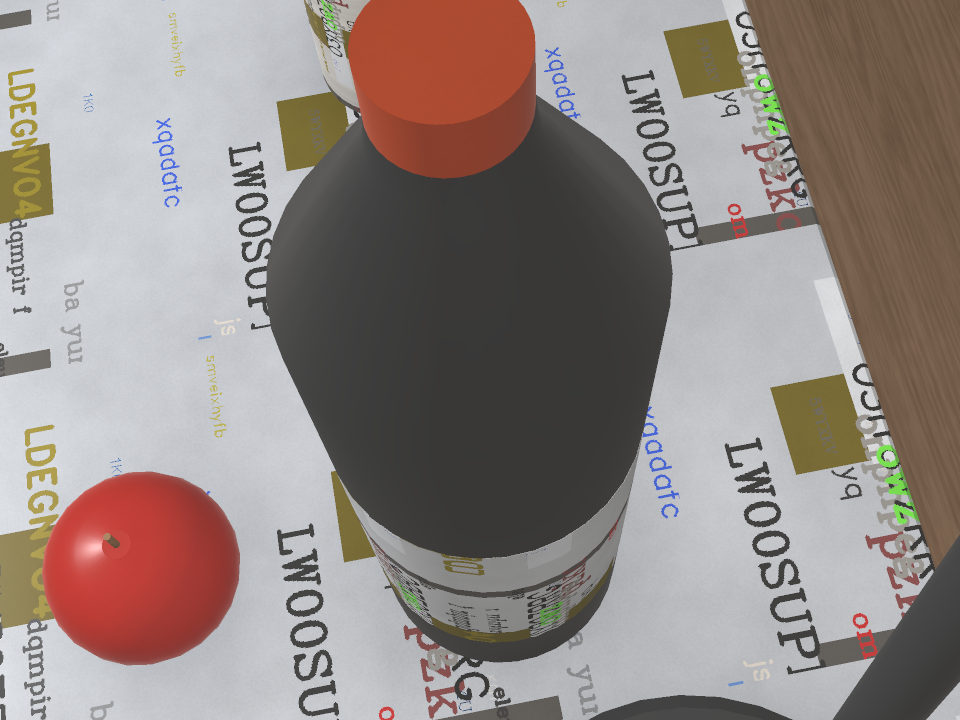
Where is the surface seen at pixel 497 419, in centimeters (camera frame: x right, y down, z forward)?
(0.3, 1.2, 25.1)

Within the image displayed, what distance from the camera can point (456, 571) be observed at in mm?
345

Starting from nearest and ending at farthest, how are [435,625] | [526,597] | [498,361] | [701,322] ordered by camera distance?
[498,361]
[526,597]
[435,625]
[701,322]

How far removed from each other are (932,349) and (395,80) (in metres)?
1.077

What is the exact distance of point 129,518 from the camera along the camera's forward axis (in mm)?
435

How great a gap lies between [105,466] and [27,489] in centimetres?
3.2

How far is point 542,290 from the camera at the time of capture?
0.775ft

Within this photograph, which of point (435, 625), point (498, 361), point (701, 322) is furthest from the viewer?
point (701, 322)

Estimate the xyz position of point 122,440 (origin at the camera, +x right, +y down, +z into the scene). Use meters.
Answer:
(-0.144, 0.032, 0.513)

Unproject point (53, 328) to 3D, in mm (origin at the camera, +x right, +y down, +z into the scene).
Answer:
(-179, -13, 534)

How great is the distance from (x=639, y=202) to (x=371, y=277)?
64 millimetres

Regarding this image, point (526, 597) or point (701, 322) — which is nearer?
point (526, 597)

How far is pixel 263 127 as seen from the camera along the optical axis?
1.866 feet

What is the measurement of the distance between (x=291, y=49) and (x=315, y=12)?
7.7 cm

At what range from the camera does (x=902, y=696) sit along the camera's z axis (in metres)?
0.197

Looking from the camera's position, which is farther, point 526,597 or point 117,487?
point 117,487

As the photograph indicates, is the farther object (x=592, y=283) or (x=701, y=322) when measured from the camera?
(x=701, y=322)

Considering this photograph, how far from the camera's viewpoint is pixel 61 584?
433 mm

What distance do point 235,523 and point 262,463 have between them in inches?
1.03

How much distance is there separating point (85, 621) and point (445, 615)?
12.5cm

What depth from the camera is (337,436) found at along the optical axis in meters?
0.275

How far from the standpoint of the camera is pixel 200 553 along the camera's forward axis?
1.438ft

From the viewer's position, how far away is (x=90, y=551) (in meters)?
0.431
